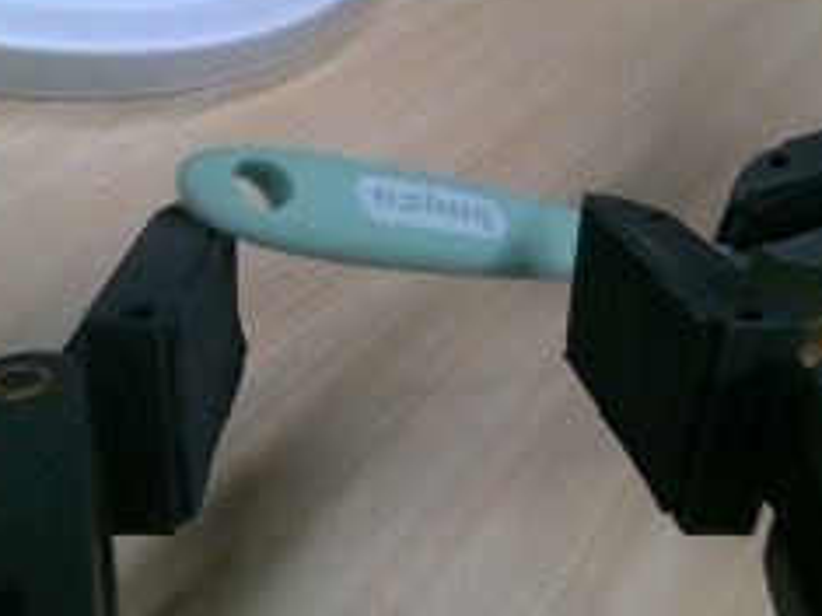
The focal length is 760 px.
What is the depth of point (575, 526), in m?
0.141
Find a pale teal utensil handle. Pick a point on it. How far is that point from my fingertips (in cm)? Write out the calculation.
Where the fingertips would meet: pixel (423, 269), depth ≈ 11.2 cm
Pale teal utensil handle: pixel (327, 208), depth ≈ 8.7 cm
Forward = object depth - fingertip depth = 8.7 - 11.2 = -2.5 cm
Right of the fingertips ≈ -1.3 cm
Down from the fingertips ≈ -0.7 cm
Total distance = √(forward² + right² + down²) = √((-2.5)² + (-1.3)² + (-0.7)²) = 2.9 cm
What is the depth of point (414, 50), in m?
0.195
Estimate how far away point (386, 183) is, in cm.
9.7
